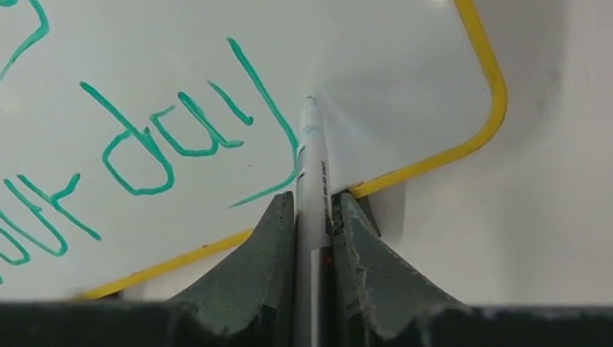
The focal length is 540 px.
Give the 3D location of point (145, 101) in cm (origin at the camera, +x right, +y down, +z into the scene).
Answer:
(-6.4, -2.9, 21.9)

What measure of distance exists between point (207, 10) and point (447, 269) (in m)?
0.15

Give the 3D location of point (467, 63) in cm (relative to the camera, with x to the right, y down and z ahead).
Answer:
(6.0, -4.1, 19.8)

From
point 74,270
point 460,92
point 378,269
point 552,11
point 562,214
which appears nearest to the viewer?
point 378,269

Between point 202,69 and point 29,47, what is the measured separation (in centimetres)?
6.7

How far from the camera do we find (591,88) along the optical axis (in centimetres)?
23.7

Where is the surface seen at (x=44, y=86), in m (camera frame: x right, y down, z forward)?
(-0.104, -0.035, 0.218)

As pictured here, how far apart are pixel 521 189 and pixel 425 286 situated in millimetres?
173

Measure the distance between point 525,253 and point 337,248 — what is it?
15.2 cm

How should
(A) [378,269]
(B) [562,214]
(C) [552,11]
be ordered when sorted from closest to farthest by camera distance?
(A) [378,269]
(B) [562,214]
(C) [552,11]

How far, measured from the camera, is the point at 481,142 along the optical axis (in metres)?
0.22

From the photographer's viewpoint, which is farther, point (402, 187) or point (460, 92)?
point (402, 187)

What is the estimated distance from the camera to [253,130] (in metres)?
0.22

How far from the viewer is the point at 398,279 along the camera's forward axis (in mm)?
87

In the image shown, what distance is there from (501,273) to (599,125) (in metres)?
0.08

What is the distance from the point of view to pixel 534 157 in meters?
0.24

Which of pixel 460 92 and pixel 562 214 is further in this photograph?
pixel 562 214

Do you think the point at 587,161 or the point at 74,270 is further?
the point at 74,270

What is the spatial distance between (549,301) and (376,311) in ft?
0.60

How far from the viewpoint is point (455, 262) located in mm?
244

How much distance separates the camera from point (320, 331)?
3.70 inches

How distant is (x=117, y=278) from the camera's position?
0.926 feet

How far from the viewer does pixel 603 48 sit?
0.783 ft
